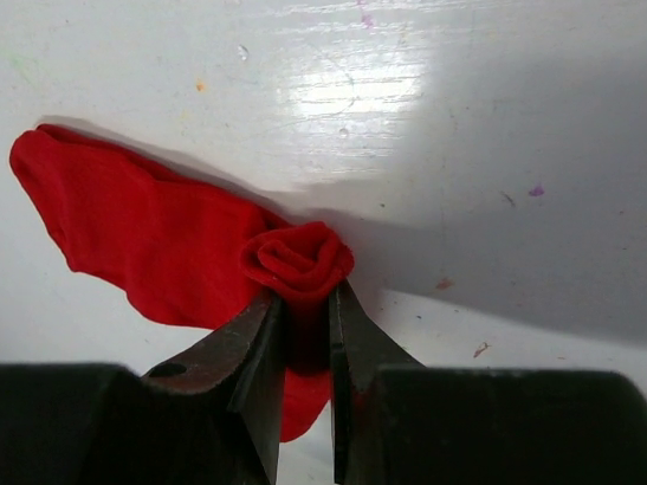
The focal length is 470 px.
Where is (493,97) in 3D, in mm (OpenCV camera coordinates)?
(37, -31, 99)

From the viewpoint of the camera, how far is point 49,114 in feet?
0.599

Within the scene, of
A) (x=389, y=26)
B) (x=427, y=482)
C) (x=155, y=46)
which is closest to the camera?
(x=427, y=482)

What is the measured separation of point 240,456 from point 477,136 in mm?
82

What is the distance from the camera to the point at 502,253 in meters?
0.122

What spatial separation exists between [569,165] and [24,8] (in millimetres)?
175

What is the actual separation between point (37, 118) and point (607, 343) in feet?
0.718

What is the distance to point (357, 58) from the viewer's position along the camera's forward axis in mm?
108

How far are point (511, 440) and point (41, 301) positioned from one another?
1.190 feet

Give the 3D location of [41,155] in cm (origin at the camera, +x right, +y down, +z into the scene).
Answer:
(-11.4, -3.5, 18.5)

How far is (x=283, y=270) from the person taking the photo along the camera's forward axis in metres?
0.135

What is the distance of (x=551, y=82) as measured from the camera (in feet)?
0.300

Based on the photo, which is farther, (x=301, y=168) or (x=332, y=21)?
(x=301, y=168)

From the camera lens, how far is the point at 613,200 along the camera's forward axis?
0.100 meters

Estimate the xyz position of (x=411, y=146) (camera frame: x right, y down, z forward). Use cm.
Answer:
(2.2, -2.4, 11.5)

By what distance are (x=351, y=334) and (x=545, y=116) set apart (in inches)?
2.39

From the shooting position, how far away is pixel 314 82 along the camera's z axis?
0.117 m

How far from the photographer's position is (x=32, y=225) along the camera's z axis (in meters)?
0.255

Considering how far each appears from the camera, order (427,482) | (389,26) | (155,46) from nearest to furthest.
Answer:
(427,482)
(389,26)
(155,46)

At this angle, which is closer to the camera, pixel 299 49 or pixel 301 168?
pixel 299 49

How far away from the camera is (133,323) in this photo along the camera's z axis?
27.0 cm

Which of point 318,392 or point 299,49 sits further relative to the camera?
point 318,392

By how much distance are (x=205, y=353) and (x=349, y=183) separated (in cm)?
6.6
